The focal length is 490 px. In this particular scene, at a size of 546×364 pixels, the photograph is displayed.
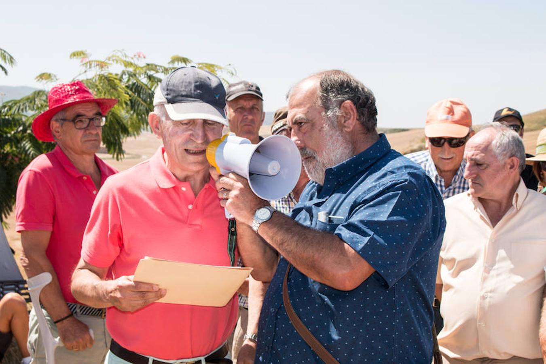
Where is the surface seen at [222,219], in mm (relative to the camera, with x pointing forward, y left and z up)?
(2855, 295, -215)

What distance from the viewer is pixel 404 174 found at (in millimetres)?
2365

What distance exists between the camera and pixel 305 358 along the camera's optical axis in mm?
2398

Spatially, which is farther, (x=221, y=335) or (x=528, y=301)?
(x=528, y=301)

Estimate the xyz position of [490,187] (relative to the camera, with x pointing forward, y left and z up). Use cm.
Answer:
(394, -175, -4)

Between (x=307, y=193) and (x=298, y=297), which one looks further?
(x=307, y=193)

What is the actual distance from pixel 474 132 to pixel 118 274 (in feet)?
13.8

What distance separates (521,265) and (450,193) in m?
1.75

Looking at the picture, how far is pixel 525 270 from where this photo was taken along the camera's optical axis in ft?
12.0

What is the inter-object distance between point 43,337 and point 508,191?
12.4 feet

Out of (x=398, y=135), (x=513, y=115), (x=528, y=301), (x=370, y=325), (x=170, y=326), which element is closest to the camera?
(x=370, y=325)

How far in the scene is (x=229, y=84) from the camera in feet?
20.3

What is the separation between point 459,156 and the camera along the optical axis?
208 inches

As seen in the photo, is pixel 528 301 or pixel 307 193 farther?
pixel 528 301

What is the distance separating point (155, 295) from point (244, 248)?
69 centimetres

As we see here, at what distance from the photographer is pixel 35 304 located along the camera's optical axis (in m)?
3.68

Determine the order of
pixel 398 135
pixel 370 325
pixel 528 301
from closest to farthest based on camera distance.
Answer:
1. pixel 370 325
2. pixel 528 301
3. pixel 398 135

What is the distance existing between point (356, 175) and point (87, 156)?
2.91m

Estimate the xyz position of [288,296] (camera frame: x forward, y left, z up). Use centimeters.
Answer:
(253, -8, -59)

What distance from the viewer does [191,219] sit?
9.04 feet

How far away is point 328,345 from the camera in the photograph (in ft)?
7.70

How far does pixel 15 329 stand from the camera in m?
5.03

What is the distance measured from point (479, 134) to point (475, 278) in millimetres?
1205
